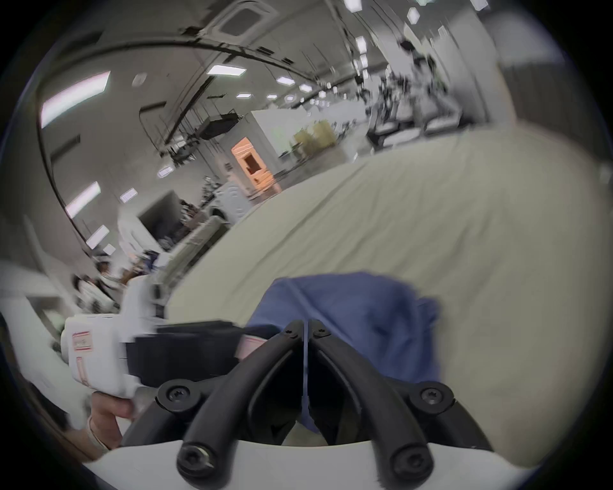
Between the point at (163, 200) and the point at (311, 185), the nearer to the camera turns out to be the point at (311, 185).
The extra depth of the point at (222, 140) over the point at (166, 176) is 1.2m.
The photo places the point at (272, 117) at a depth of 6.6m.
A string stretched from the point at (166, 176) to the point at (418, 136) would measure 8.2m.
